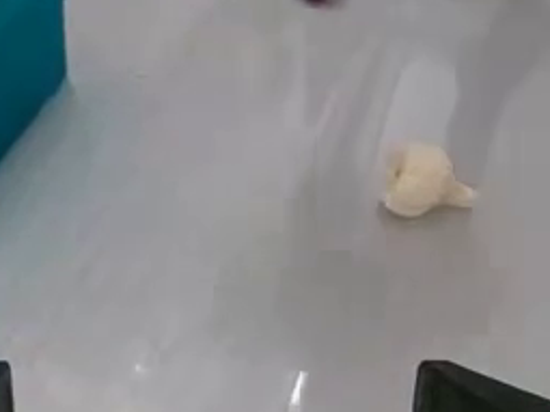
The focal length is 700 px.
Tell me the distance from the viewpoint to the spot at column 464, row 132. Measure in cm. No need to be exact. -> 37 centimeters.
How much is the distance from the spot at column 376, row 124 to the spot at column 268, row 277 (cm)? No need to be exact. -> 12 centimeters.
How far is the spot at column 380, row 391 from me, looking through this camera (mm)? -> 259 millimeters.
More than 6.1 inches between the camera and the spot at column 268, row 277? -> Yes.
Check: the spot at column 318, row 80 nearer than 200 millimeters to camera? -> No.
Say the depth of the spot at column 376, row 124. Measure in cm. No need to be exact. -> 38 centimeters.
